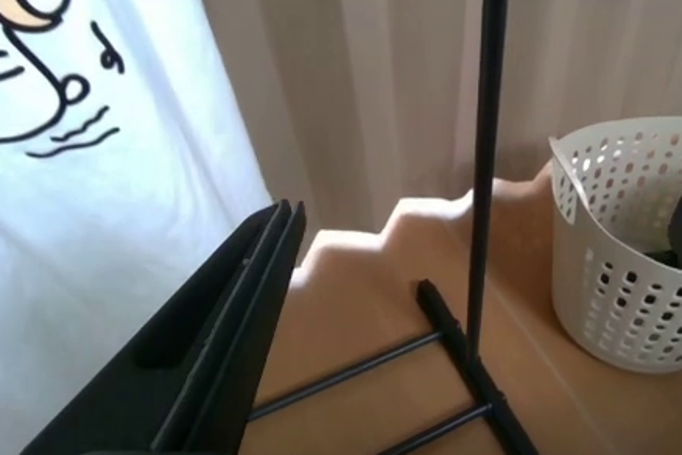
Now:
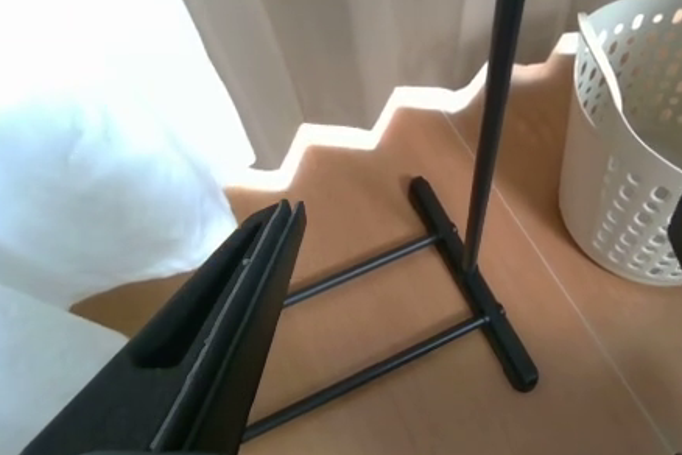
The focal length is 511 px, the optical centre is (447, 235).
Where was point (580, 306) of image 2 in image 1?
[576, 393]
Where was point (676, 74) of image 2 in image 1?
[643, 184]
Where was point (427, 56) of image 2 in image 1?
[431, 178]
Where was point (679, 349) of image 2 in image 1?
[674, 433]
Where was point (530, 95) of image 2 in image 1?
[521, 209]
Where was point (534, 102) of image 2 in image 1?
[526, 215]
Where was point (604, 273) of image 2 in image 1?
[598, 363]
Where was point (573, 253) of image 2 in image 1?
[568, 345]
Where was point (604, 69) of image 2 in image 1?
[571, 175]
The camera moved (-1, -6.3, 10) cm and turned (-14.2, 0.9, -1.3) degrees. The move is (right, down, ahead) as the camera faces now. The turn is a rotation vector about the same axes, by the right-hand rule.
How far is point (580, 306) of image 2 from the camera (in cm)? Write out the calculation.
Same point in image 1: (576, 393)
Lens distortion: small
Corrected for the turn = (576, 393) rotated by (14.2, -0.9, 1.3) degrees = (560, 264)
Parallax in y = 264 − 306 = -42 px
Pixels from centre = 264 − 235 = 29 px
Depth = (focal length × move down − pixels from centre × move ahead) ÷ parallax = (511 × (-6.3) − 29 × 10) ÷ (-42) = (-3219.3 − 290) ÷ (-42) = -3509.3 ÷ (-42) = 83.6 cm
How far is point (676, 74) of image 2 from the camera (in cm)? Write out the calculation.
Same point in image 1: (643, 184)
Lens distortion: small
Corrected for the turn = (643, 184) rotated by (14.2, -0.9, 1.3) degrees = (647, 56)
Parallax in x = 647 − 676 = -29 px
Pixels from centre = 647 − 447 = 200 px
Depth = (focal length × move right − pixels from centre × move ahead) ÷ parallax = (511 × (-1) − 200 × 10) ÷ (-29) = (-511 − 2000) ÷ (-29) = -2511 ÷ (-29) = 86.6 cm
